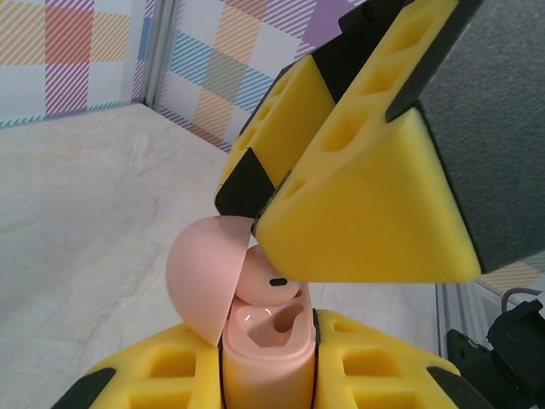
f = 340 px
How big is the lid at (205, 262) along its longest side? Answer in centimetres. Looks like 2.5 cm.
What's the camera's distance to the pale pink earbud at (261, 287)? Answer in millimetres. About 72 mm.
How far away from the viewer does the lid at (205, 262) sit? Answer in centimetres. Roughly 6.8 cm from the viewpoint.
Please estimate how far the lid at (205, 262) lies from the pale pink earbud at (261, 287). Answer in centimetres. Just about 1.4 cm.
